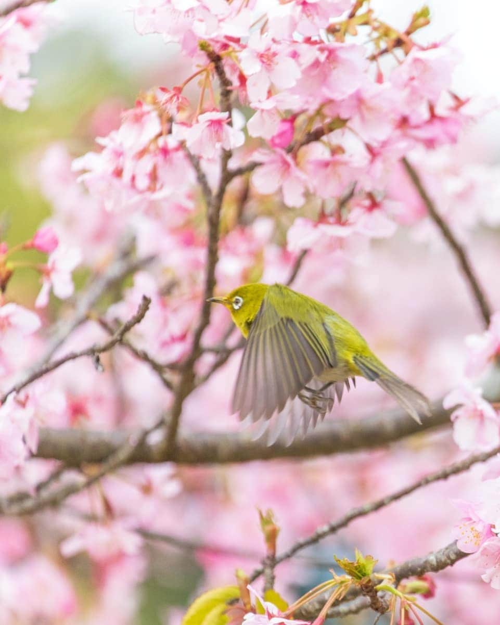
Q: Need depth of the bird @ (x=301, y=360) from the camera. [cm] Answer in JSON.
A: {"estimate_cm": 50.0}
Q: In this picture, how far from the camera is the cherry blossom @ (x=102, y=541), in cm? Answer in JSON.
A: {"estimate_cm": 67.4}
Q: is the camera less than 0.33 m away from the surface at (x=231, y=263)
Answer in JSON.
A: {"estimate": false}
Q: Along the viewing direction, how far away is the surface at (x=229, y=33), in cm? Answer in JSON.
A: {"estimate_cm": 45.6}
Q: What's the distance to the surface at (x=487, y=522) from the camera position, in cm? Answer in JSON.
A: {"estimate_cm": 44.6}
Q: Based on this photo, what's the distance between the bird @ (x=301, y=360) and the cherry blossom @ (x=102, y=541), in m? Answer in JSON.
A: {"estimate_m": 0.228}
